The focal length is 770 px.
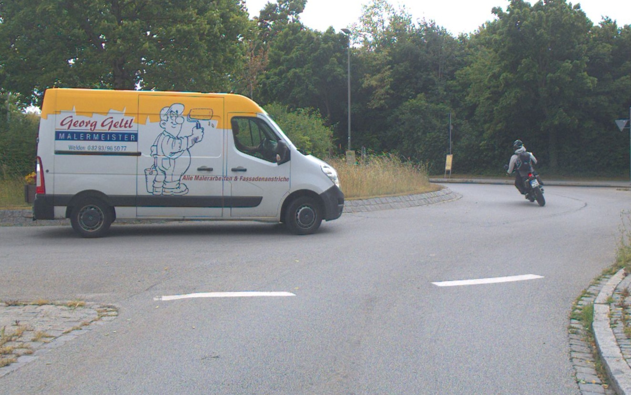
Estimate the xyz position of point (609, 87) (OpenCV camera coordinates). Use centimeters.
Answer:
(1495, -534, 3909)

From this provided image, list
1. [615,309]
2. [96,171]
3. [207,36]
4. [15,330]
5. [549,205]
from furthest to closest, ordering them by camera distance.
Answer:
[207,36] > [549,205] > [96,171] > [615,309] > [15,330]

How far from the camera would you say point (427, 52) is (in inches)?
1853

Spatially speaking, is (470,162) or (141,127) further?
(470,162)

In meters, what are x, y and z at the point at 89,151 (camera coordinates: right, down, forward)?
(-3.84, -0.74, 12.99)

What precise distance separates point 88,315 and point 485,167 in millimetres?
37167

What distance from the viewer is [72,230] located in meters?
13.1

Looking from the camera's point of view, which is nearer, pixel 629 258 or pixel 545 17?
pixel 629 258

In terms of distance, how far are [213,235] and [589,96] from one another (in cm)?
2943

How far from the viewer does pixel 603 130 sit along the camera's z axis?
40455 millimetres

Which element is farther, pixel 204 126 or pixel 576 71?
pixel 576 71

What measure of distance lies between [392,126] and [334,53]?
250 inches

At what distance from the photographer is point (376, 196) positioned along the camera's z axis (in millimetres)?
18877

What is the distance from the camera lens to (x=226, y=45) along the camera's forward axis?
66.7 ft

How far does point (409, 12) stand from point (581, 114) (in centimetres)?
1531

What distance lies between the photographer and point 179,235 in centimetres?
1337

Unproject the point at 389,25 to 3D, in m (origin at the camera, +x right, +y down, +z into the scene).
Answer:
(4.80, -10.71, 49.91)

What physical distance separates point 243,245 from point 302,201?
6.44 ft

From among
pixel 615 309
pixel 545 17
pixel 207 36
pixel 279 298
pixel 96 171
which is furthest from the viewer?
pixel 545 17

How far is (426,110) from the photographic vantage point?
44467mm

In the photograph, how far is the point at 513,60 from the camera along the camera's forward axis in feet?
129

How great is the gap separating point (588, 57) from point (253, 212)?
2889cm

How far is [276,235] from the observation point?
1352 centimetres
